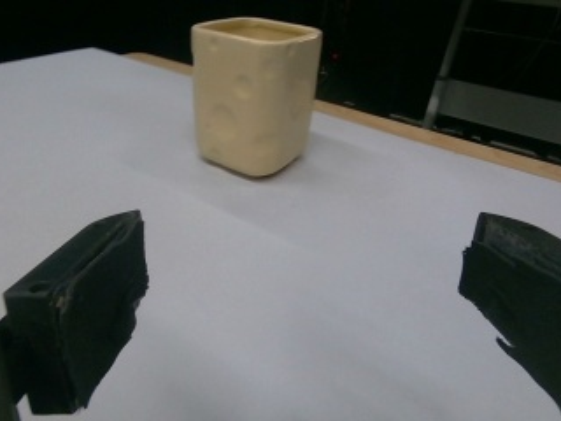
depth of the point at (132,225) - 85mm
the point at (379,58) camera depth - 1669mm
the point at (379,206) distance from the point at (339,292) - 104mm
